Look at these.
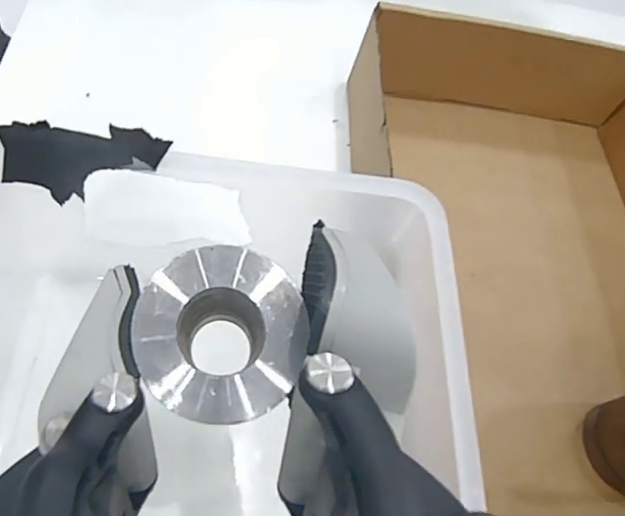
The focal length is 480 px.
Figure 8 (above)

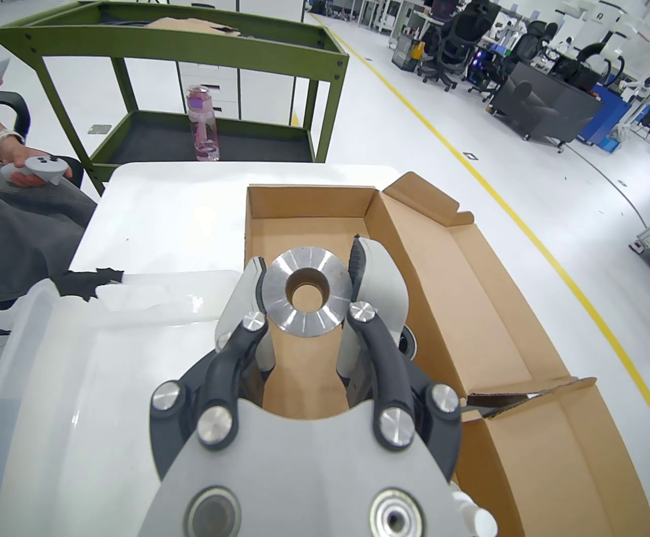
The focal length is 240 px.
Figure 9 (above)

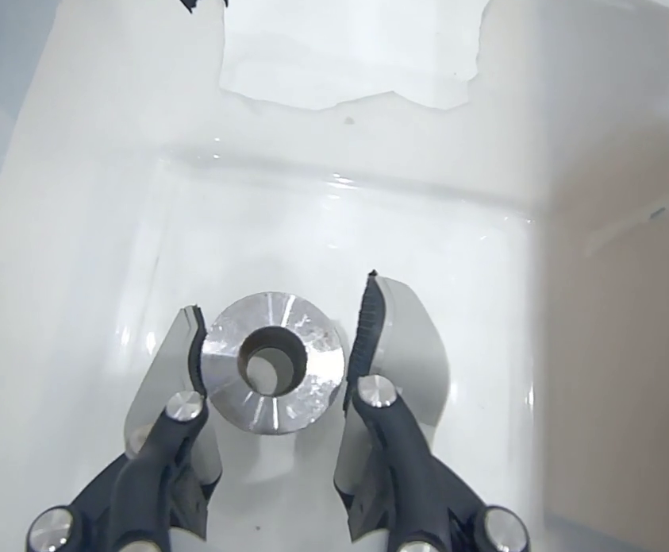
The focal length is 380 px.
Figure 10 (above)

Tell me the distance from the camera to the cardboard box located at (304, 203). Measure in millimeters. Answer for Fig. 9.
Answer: roughly 409 mm
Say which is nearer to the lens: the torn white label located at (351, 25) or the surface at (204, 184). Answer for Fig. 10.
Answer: the torn white label located at (351, 25)
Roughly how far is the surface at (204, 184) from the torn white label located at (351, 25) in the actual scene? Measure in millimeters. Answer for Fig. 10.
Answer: roughly 87 mm
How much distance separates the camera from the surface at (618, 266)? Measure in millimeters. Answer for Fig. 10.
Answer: roughly 136 mm
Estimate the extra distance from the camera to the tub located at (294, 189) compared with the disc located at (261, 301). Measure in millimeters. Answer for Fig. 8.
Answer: roughly 85 mm
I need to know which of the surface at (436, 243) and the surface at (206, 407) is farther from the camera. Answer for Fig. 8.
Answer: the surface at (436, 243)
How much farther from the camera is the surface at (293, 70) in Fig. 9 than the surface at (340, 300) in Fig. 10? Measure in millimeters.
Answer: 348 mm
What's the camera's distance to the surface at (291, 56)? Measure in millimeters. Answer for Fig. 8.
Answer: roughly 381 mm
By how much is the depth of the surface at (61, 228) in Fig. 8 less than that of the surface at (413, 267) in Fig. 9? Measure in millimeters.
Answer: 100 mm
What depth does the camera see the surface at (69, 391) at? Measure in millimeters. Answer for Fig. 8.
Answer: roughly 87 mm
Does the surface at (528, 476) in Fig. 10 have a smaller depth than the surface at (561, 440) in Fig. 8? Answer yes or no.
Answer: yes
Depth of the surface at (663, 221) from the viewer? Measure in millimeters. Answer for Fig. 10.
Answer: roughly 122 mm
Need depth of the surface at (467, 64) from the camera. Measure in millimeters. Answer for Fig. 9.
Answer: roughly 3351 mm
